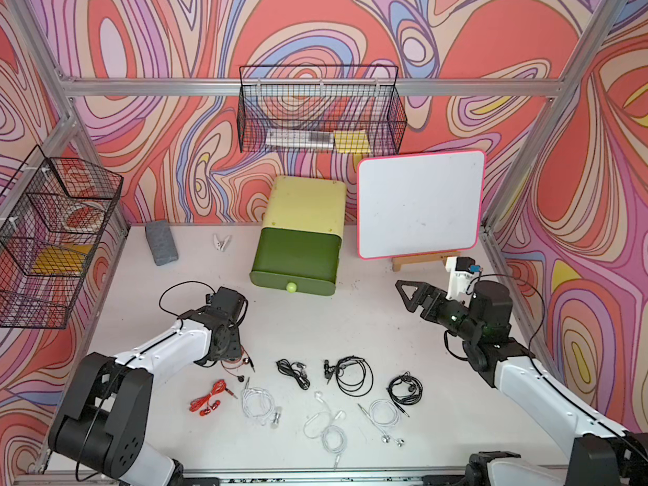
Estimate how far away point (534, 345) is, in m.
0.98
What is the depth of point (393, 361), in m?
0.93
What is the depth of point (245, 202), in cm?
120.0
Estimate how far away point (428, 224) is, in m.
1.06
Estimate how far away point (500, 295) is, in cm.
65.2
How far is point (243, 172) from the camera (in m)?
1.12
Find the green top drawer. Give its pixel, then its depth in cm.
(298, 260), 94.0 cm
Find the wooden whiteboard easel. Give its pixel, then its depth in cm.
(396, 262), 107.6 cm
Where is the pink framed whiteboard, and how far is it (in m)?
(416, 204), 1.027 m
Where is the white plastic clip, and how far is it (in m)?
(218, 246), 1.142 m
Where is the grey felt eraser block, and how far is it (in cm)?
(159, 234), 116.6 cm
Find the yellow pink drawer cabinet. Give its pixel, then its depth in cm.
(298, 203), 97.3 cm
